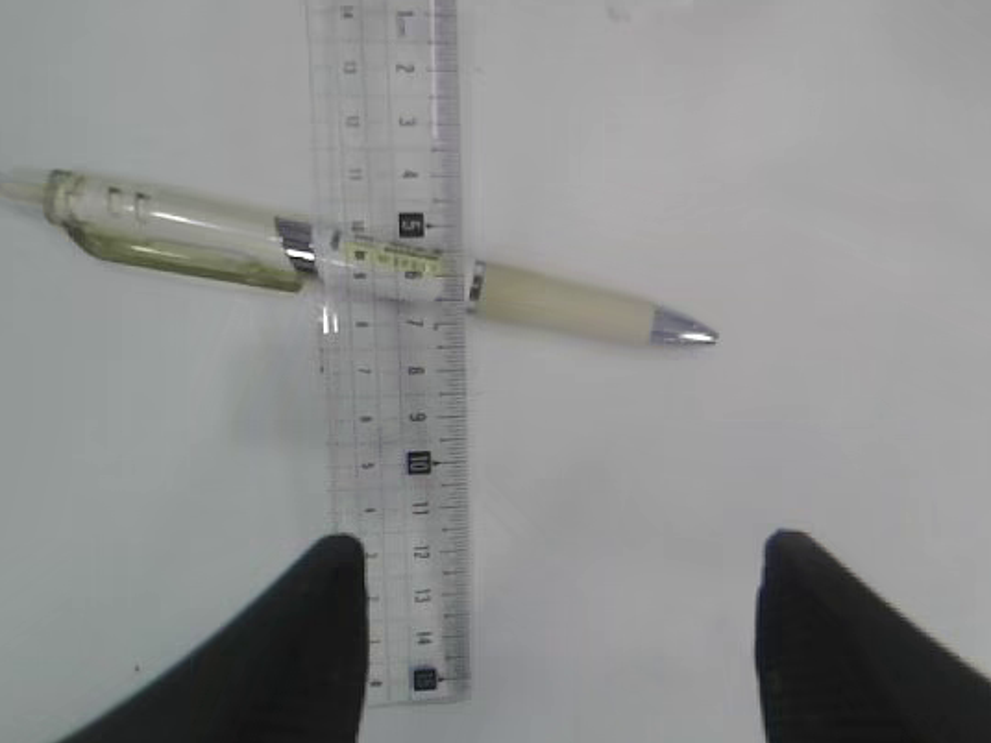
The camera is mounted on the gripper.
how far sideways is the ruler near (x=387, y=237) from the tool tip
[A] right by 3.6 centimetres [B] left by 3.6 centimetres
[B] left by 3.6 centimetres
The ruler relative to the end effector axis, up/down, as seen from the wrist camera?
[A] up by 2.9 centimetres [B] down by 2.9 centimetres
[A] up by 2.9 centimetres
If we only count the gripper's forward direction, how far is the ruler from the fingertips?
[A] 13.8 centimetres [B] 8.1 centimetres
[B] 8.1 centimetres
